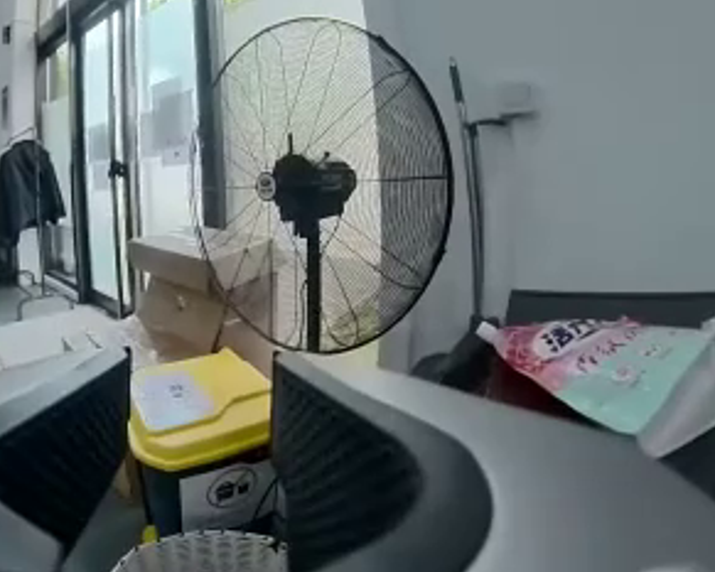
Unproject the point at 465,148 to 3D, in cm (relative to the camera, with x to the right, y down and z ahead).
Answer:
(28.7, -32.7, 95.1)

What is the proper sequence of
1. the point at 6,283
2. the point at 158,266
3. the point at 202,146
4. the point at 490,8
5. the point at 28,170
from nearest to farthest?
1. the point at 490,8
2. the point at 158,266
3. the point at 202,146
4. the point at 28,170
5. the point at 6,283

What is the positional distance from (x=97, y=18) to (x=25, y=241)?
2345mm

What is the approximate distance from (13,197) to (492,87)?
305.9cm

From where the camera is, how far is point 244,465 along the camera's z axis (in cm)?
80.8

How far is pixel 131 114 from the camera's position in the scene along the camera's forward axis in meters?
1.86

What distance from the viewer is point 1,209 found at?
191.6cm

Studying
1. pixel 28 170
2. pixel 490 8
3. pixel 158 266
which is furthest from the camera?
pixel 28 170

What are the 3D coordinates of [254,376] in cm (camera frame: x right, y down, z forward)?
(-25.5, 24.7, 98.7)

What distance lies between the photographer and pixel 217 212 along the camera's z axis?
1.74 m

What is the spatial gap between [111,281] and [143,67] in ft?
5.29

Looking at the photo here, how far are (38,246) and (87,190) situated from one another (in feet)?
3.63

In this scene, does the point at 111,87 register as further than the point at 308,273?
Yes

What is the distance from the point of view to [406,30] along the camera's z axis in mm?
921

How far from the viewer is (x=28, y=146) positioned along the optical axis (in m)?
1.95

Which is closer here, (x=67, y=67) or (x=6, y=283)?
(x=67, y=67)

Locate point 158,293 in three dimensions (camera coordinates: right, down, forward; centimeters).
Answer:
(-77.8, 6.3, 137.7)

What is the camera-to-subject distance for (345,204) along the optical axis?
940 mm

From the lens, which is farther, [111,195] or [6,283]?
[6,283]

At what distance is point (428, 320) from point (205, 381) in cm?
62.7

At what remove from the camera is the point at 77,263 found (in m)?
2.47

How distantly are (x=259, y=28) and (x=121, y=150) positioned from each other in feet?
4.25

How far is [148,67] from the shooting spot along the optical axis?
173.7 centimetres
